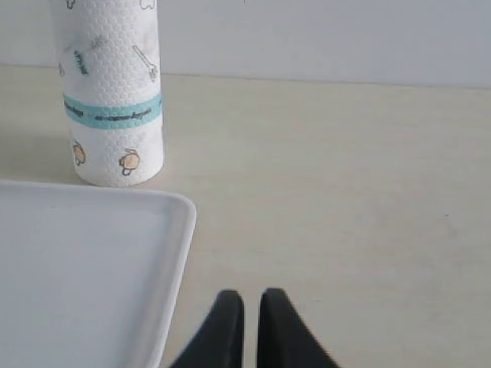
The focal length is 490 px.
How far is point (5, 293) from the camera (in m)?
0.340
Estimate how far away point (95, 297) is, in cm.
34.0
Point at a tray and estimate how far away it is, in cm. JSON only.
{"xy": [38, 285], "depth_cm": 34.7}
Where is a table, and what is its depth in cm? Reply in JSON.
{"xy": [389, 193], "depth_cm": 46.0}
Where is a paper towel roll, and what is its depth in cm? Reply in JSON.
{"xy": [109, 82], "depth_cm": 39.3}
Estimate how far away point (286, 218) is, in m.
0.423
